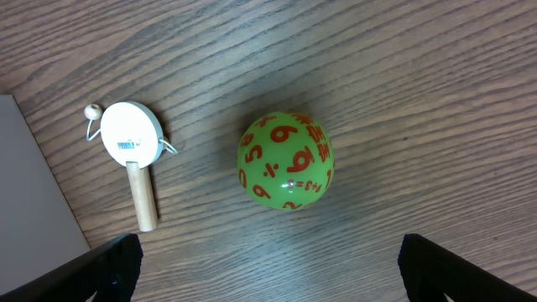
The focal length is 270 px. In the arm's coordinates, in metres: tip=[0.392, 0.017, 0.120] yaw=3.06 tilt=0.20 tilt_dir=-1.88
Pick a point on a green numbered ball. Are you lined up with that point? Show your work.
Green numbered ball: pixel (286, 151)
Spot straight below the gripper: (261, 184)
Gap right in the image ≈ 0.013 m
Gap up in the image ≈ 0.020 m
Image right, in the arm's axes = (cos(yaw), sin(yaw)) = (cos(3.06), sin(3.06)) = (-0.997, 0.082)
Image up, in the arm's axes = (-sin(yaw), cos(yaw)) = (-0.082, -0.997)
Move = gap right · image right + gap up · image up = 0.013 · (-0.997, 0.082) + 0.020 · (-0.082, -0.997) = (-0.015, -0.019) m
New position = tip + move = (0.392, 0.017) + (-0.015, -0.019) = (0.377, -0.002) m
Distance to move = √((-0.015)² + (-0.019)²) = 0.024 m
Lined up (within 0.02 m)? 0.024 ≥ 0.02, so no
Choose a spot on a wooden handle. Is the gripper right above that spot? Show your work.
Wooden handle: pixel (138, 174)
Spot straight below the gripper: (261, 184)
Gap right in the image ≈ -0.092 m
Gap up in the image ≈ -0.011 m (measured parallel to the ground, though from here the point appears above the landing spot)
Image right, in the arm's axes = (cos(yaw), sin(yaw)) = (cos(3.06), sin(3.06)) = (-0.997, 0.082)
Image up, in the arm's axes = (-sin(yaw), cos(yaw)) = (-0.082, -0.997)
Move = gap right · image right + gap up · image up = -0.092 · (-0.997, 0.082) + (-0.011) · (-0.082, -0.997) = (0.093, 0.003) m
New position = tip + move = (0.392, 0.017) + (0.093, 0.003) = (0.485, 0.020) m
Distance to move = √(0.093² + 0.003²) = 0.093 m
Lined up (within 0.02 m)? 0.093 ≥ 0.02, so no
